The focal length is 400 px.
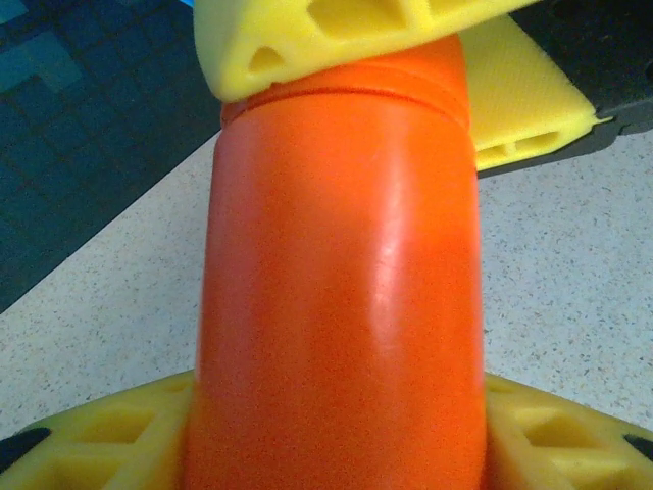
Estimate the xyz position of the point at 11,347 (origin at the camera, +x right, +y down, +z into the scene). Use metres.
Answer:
(-0.299, 0.098, 0.373)

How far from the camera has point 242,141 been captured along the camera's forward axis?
6.4 cm

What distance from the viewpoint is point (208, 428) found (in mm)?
60

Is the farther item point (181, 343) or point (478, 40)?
point (181, 343)

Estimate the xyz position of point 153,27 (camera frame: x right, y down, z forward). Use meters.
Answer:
(-0.188, -0.237, 0.429)

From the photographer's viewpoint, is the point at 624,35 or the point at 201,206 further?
the point at 201,206

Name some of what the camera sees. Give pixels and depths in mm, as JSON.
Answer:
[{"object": "bottle", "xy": [337, 296], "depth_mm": 56}]

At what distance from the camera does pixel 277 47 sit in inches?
2.14

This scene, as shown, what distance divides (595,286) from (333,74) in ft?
1.08

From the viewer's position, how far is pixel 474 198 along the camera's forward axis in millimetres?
70

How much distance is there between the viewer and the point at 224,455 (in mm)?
57

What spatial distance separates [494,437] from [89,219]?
19.09 inches

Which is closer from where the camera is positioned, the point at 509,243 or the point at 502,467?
the point at 502,467

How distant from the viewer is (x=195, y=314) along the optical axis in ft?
1.18

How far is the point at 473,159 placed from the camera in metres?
0.07

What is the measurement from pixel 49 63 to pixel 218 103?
0.20 meters

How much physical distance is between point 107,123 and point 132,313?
21.0 centimetres

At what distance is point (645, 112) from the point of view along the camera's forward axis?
0.09m
